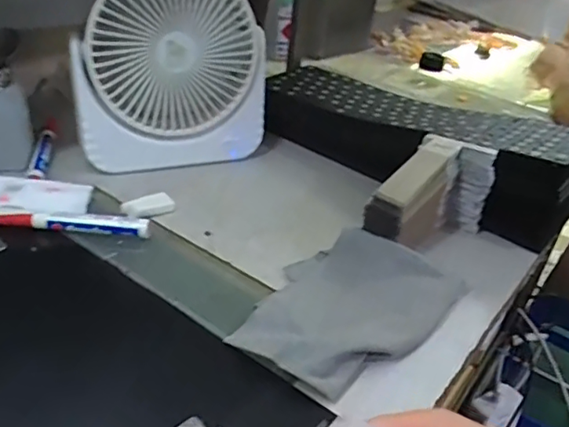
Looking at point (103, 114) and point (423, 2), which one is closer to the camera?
point (103, 114)

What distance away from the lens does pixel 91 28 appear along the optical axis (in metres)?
0.506

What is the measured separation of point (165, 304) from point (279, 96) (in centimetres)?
33.8

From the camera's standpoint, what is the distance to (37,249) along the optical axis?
1.567ft

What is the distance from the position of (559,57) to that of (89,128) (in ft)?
3.501

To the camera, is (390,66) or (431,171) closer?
(431,171)

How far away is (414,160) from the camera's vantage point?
1.717ft

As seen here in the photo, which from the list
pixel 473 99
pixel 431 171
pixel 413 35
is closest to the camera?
pixel 431 171

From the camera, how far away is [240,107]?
1.982 feet

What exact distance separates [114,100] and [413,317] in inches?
14.33

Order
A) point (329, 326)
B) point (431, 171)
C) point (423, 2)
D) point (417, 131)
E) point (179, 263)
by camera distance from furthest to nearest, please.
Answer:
point (423, 2) → point (417, 131) → point (431, 171) → point (179, 263) → point (329, 326)

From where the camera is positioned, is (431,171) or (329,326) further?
(431,171)

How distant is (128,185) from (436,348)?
33.6 cm

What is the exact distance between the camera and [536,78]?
1099 mm

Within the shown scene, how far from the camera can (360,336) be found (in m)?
0.389

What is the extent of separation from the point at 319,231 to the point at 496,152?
177 mm

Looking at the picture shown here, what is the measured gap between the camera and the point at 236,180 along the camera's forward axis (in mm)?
596

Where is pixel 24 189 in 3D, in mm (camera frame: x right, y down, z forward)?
(-242, -22, 516)

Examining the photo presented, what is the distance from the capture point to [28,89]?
784 millimetres

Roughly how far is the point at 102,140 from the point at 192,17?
5.92 inches

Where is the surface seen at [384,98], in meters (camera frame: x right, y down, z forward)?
(0.122, -0.139, 0.684)

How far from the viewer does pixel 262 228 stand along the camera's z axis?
0.525m

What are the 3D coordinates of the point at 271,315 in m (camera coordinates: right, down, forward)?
(-0.010, 0.075, 0.409)
